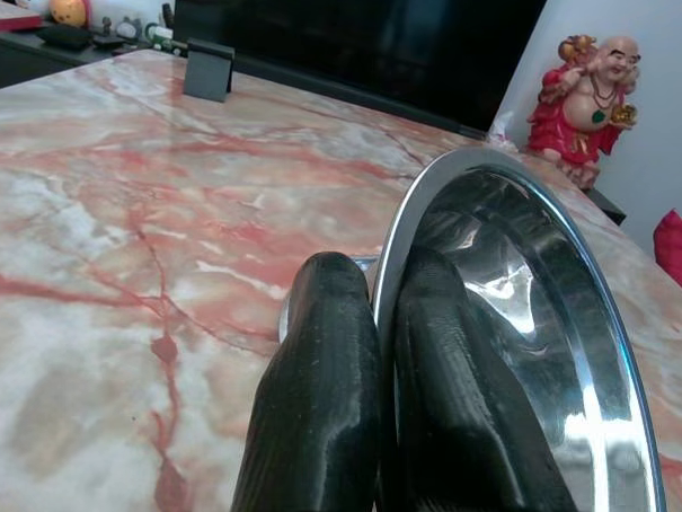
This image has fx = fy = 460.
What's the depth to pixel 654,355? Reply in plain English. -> Looking through the camera, pixel 654,355 is about 42.8 cm away.
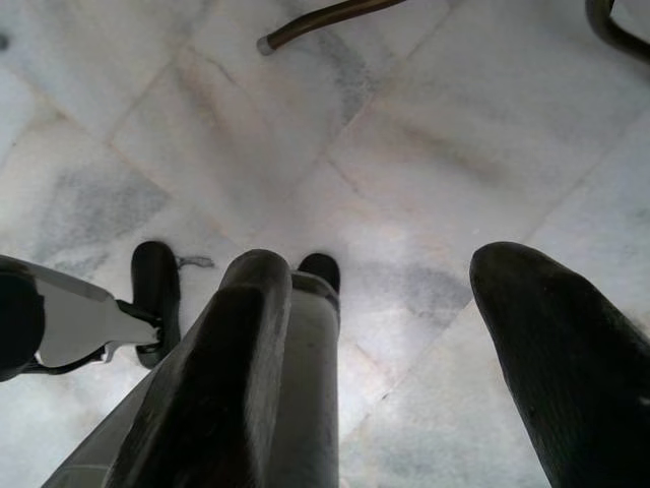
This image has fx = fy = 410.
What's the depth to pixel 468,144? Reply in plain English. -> Looking through the camera, pixel 468,144 is about 62.8 cm away.
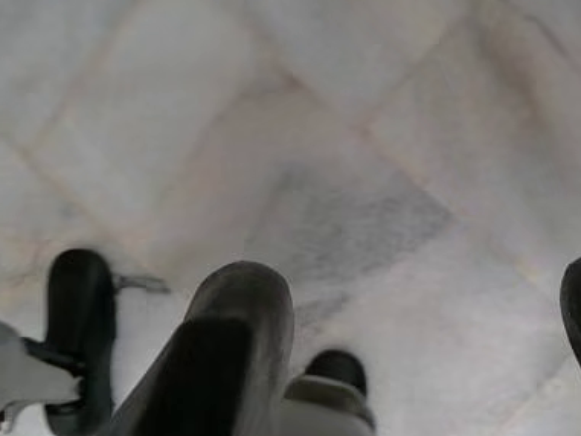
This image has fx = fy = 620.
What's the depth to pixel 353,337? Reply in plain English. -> Looking through the camera, pixel 353,337 is about 63.0 cm away.
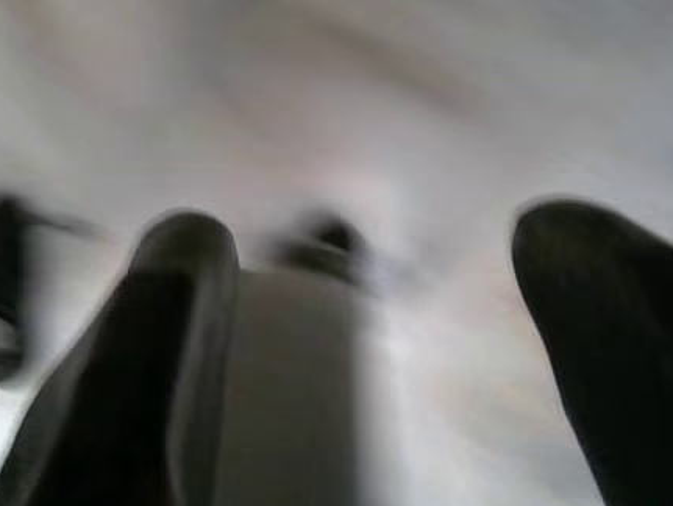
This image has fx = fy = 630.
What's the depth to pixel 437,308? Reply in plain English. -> Looking through the camera, pixel 437,308 is about 60.5 cm away.
